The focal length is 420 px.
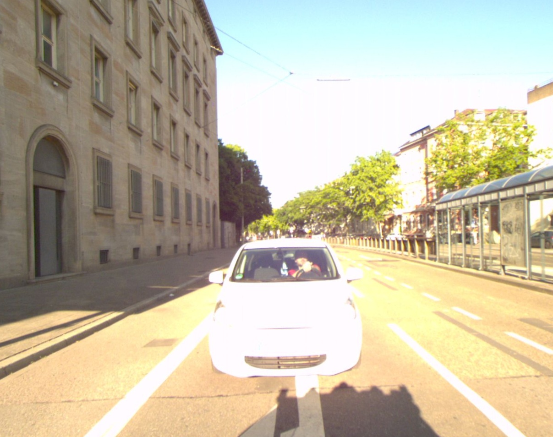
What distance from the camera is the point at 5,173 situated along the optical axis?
11146mm

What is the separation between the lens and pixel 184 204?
94.0 ft

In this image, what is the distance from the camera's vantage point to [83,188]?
49.6 ft

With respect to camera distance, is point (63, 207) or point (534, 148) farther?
point (534, 148)

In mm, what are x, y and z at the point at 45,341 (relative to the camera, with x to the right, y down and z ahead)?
(-3626, 1942, 6632)

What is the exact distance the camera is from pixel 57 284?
12.9 m

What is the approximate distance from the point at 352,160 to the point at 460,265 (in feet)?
172

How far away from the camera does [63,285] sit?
12.9 metres

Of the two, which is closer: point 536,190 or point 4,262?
point 536,190

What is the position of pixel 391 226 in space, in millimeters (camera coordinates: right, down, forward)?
(20782, 1494, 73890)

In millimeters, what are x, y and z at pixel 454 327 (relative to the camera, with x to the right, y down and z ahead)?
(3015, 1844, 6835)

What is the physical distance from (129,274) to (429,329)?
12.7 metres

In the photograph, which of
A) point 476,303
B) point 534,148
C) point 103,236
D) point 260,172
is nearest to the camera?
point 476,303

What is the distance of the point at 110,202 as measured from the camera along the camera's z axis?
1708 cm

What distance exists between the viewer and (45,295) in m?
11.0

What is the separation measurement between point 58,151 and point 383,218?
57.8 meters

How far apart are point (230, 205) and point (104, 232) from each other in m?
35.3

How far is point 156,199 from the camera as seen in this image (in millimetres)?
22810

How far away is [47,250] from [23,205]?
78.1 inches

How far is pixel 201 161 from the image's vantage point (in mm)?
34166

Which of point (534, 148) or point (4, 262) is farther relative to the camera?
point (534, 148)

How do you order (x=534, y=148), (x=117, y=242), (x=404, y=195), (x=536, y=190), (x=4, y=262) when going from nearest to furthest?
1. (x=536, y=190)
2. (x=4, y=262)
3. (x=117, y=242)
4. (x=534, y=148)
5. (x=404, y=195)

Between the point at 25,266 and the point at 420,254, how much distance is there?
1634 cm
